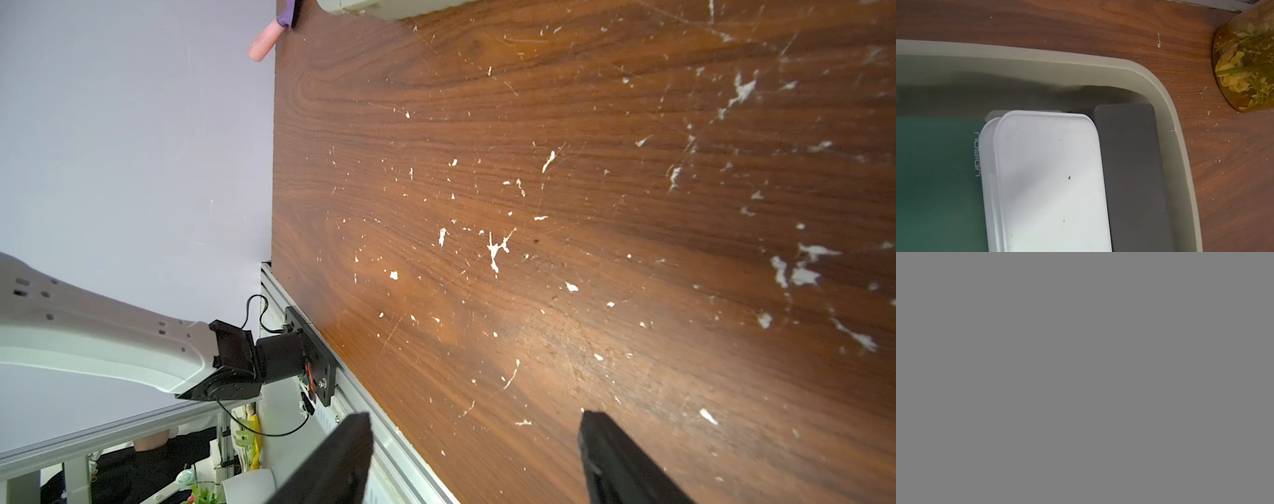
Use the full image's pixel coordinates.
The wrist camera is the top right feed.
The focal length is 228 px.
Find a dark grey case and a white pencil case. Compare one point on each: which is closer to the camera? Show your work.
Dark grey case: pixel (1131, 171), depth ≈ 19.6 cm
White pencil case: pixel (1051, 188), depth ≈ 15.6 cm
Comparison: 15.6 < 19.6
Answer: white pencil case
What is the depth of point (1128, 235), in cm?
18.6
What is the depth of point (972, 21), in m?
0.210
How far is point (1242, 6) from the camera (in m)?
0.409
